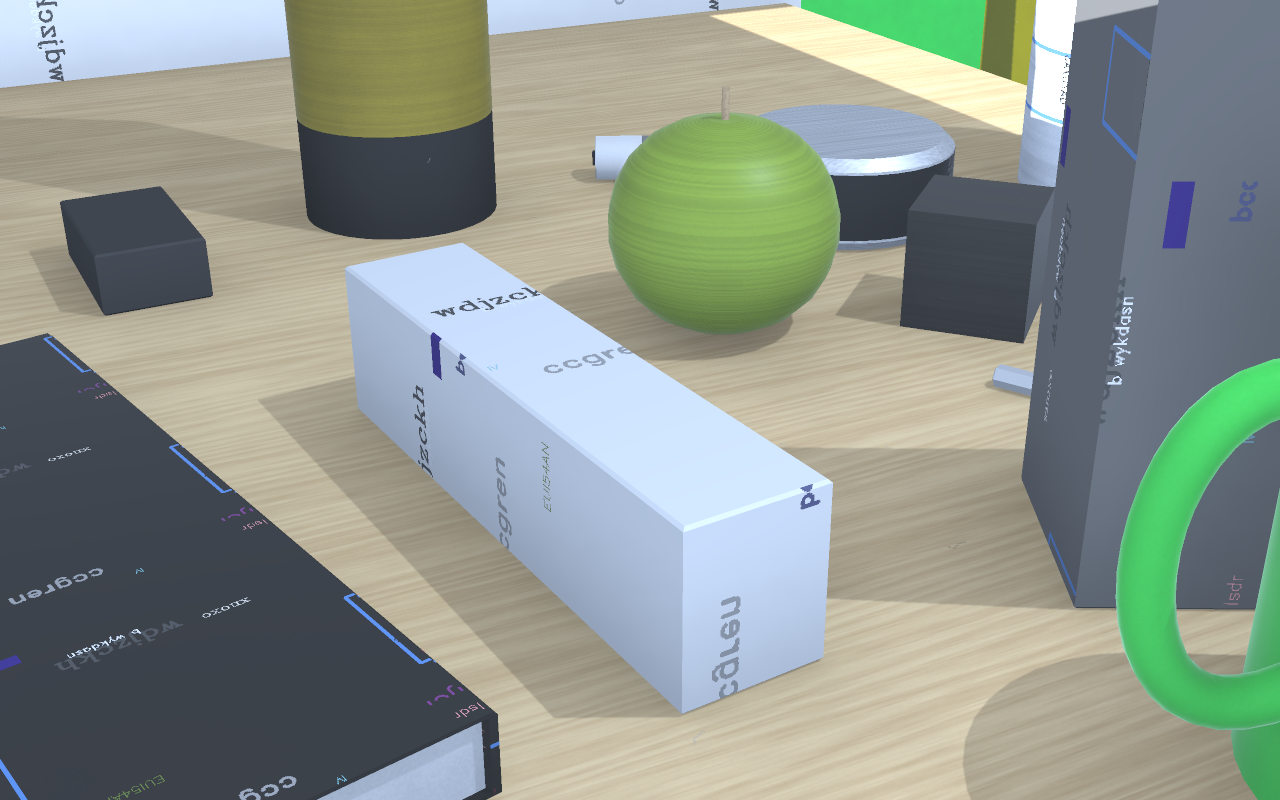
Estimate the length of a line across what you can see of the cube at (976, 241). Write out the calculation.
Physical size ~ 5.4 cm
Endpoints: (965, 335), (984, 180)
Apparent size = sqrt((984 - 965)**2 + (335 - 180)**2) = 156 px
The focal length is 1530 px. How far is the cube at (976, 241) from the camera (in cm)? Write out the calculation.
Distance = focal length * physical size / apparent size = 1530 * 5.4 / 156 = 53.0 cm
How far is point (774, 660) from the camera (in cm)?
32.7
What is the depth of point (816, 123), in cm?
59.9
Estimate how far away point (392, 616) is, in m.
0.353
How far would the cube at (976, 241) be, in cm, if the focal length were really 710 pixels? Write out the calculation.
Distance = focal length * physical size / apparent size = 710 * 5.4 / 156 = 24.6 cm
